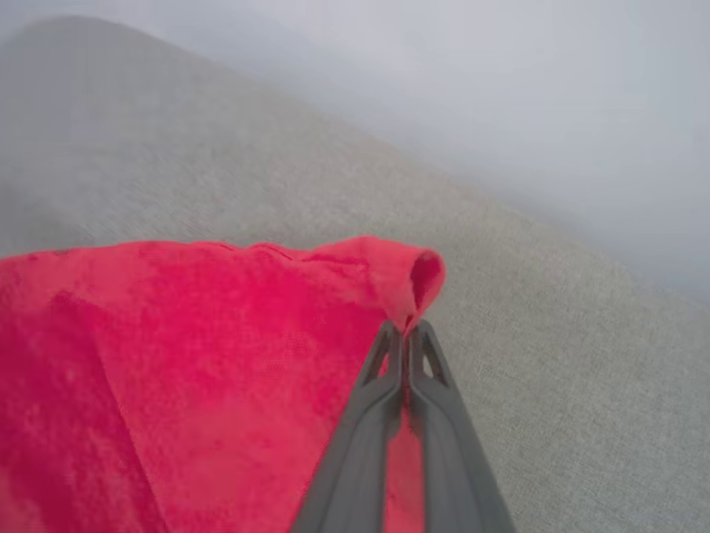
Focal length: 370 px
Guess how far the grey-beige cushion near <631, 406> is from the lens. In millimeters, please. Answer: 223mm
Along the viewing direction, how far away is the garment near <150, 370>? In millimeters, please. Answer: 249mm
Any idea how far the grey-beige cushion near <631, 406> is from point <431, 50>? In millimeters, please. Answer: 345mm
